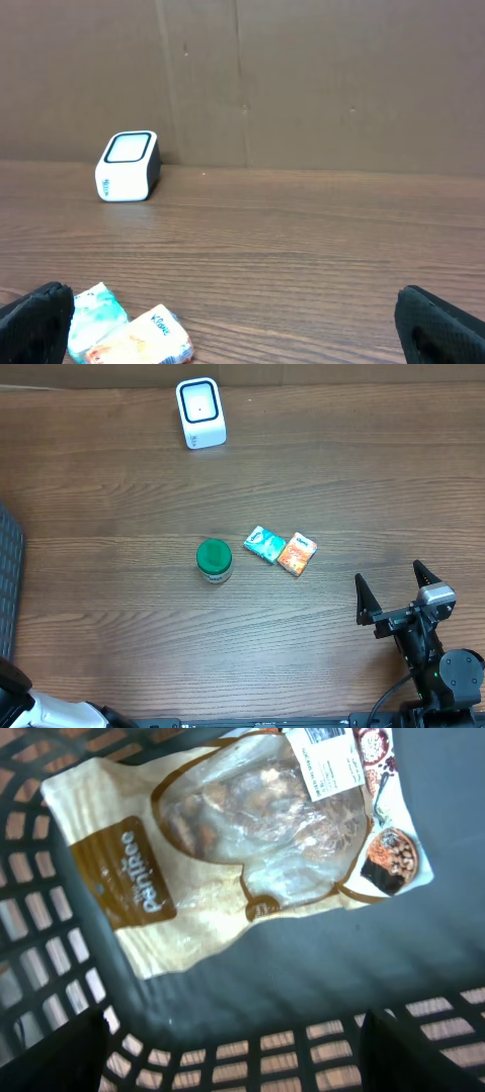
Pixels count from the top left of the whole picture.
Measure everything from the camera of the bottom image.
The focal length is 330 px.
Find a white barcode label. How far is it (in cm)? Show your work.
Position in the image: (331, 760)
Endpoints: (300, 765), (355, 746)
Apparent span = sqrt((355 - 300)^2 + (765 - 746)^2) = 58 px
Real span: about 3.5 cm
Distance = focal length * real span / apparent span = 330 * 3.5 / 58 = 19.9 cm
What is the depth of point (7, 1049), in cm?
18.6
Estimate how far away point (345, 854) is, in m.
0.215
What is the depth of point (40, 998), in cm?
21.6
